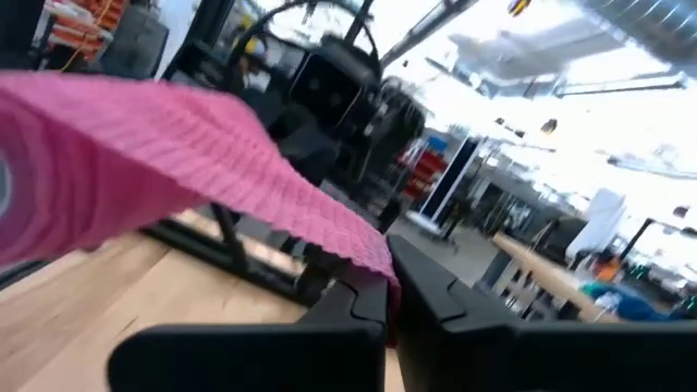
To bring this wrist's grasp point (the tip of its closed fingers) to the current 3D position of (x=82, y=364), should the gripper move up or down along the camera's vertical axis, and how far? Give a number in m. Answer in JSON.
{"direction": "down", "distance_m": 0.156}

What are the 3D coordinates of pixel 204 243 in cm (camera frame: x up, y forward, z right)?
(-9.7, 67.0, -27.4)

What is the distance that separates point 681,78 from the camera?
9.534 ft

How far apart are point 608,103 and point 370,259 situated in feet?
16.334

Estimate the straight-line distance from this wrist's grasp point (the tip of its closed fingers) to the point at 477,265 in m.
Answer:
5.660

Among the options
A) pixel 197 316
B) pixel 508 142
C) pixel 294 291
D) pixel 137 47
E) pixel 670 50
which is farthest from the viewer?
pixel 508 142

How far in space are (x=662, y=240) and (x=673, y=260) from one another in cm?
21.0

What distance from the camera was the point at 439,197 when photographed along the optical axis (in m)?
3.391

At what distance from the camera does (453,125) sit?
545.2 centimetres

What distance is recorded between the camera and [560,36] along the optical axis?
12.243 feet

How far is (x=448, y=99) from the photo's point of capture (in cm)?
541.0

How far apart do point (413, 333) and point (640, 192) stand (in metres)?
5.272

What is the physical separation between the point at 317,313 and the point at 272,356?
0.028 m

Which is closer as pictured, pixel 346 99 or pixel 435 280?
pixel 435 280

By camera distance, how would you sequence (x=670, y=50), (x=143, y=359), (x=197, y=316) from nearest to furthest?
(x=143, y=359) < (x=197, y=316) < (x=670, y=50)

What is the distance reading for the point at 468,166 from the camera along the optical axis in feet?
11.016

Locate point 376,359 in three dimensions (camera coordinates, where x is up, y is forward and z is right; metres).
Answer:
(-0.016, 0.033, 0.003)

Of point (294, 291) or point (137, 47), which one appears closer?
point (294, 291)

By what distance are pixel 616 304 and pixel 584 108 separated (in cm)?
389.4

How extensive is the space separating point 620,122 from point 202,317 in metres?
5.076

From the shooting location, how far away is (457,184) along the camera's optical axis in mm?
3404

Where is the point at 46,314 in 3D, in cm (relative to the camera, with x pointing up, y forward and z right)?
(-13.4, 38.3, -33.3)

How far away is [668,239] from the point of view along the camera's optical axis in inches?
134.40

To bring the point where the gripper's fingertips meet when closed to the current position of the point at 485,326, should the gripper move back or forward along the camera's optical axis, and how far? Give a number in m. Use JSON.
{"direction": "back", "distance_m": 0.054}

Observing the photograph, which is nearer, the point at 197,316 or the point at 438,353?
the point at 438,353

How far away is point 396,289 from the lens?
0.267ft

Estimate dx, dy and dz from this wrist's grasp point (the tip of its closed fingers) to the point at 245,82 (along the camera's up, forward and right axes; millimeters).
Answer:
(95, 132, -81)
